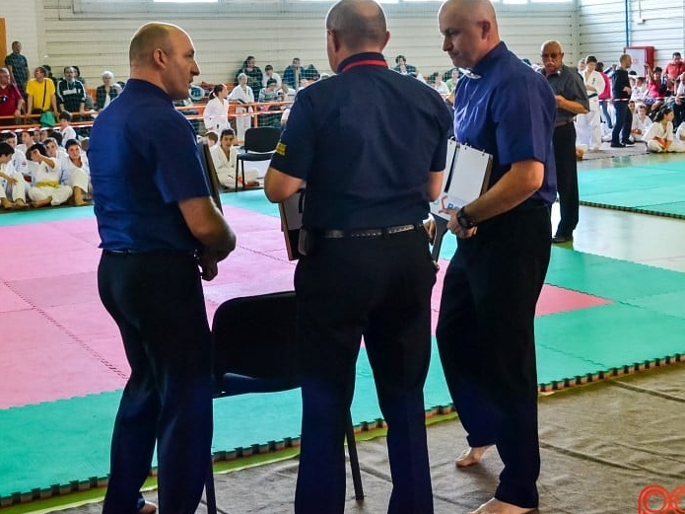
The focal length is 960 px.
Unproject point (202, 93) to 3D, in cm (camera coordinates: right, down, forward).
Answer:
(-288, -337, 1971)

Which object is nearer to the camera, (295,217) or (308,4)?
(295,217)

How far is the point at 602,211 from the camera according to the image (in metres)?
11.0

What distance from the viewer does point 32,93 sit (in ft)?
55.0

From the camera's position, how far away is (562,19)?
26484 mm

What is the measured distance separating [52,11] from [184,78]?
58.5ft

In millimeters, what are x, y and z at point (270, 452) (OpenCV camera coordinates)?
(-313, 849, 4188)

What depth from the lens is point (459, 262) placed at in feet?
11.9

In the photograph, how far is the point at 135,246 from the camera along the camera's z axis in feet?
9.96

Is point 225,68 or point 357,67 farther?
point 225,68

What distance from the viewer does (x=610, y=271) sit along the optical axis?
7643 millimetres

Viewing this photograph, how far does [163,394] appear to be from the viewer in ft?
10.2

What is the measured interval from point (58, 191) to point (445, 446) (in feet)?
32.4

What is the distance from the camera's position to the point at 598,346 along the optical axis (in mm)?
5551

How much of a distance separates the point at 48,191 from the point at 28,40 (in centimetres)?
742

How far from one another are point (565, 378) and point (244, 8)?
18.3 metres

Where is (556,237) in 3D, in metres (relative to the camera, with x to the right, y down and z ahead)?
(2.01, -0.19, 9.06)

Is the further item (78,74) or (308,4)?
(308,4)

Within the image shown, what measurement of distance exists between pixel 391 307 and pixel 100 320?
396cm

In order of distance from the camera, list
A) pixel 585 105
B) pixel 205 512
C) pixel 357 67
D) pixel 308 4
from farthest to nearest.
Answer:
pixel 308 4 → pixel 585 105 → pixel 205 512 → pixel 357 67

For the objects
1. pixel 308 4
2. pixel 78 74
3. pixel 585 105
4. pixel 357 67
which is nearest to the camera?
pixel 357 67

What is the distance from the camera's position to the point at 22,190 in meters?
12.6

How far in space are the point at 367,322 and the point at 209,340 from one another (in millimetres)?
540
